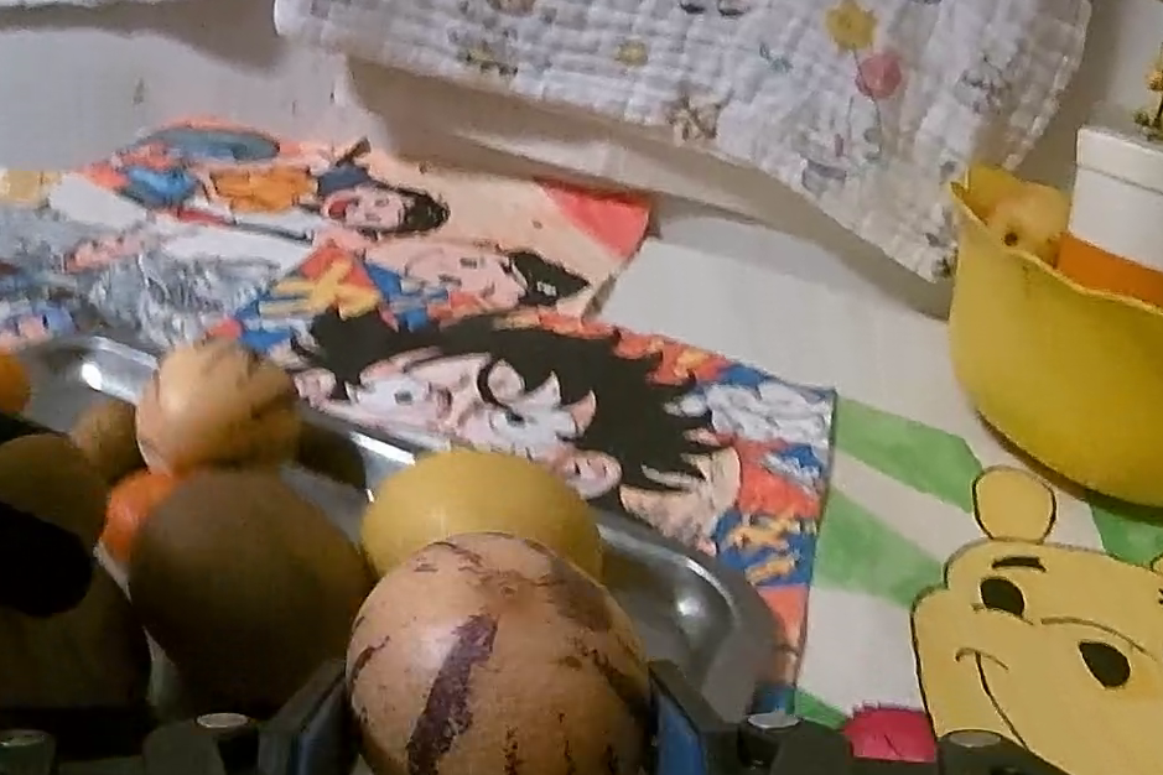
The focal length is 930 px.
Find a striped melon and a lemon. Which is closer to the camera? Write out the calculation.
Striped melon: pixel (498, 670), depth ~ 11.9 cm
Lemon: pixel (457, 492), depth ~ 22.8 cm
Comparison: 11.9 < 22.8
Closer: striped melon
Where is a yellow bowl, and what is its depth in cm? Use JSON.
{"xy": [1110, 391], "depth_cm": 31.2}
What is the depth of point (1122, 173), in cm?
30.9
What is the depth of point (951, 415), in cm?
40.5
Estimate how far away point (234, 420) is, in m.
0.267
